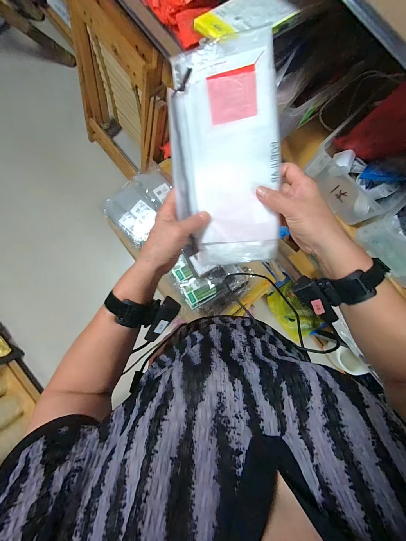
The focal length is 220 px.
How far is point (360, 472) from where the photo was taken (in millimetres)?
149

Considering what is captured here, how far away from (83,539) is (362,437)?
195 millimetres

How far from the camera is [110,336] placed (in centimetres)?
29.6

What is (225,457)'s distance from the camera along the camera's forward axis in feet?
0.54

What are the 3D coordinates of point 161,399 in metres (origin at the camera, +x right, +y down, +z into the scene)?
(-0.036, 0.113, 0.193)

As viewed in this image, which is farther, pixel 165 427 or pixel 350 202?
pixel 350 202

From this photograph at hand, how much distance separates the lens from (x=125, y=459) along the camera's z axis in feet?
0.54

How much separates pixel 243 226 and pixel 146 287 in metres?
0.16

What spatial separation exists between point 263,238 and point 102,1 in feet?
3.52

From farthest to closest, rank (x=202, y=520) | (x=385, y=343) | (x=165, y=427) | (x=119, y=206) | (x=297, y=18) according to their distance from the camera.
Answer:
(x=119, y=206) > (x=297, y=18) > (x=385, y=343) > (x=165, y=427) > (x=202, y=520)

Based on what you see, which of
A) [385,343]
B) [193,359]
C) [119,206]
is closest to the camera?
[193,359]

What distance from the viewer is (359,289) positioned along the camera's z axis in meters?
0.27

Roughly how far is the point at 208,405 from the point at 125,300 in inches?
6.84

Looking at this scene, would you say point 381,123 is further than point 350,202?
No

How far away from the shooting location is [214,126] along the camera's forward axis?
0.28 metres

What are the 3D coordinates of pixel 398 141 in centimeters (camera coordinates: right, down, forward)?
(38.9, -25.7, 44.2)

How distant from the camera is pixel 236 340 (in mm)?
296

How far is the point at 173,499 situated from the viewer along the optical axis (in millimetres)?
142

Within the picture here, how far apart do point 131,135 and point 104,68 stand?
1.052 feet

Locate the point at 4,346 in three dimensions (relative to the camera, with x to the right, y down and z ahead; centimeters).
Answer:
(-110.0, 41.9, 122.7)

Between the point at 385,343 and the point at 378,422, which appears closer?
the point at 378,422

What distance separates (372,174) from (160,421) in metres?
0.63

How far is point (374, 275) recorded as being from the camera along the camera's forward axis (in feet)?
0.87
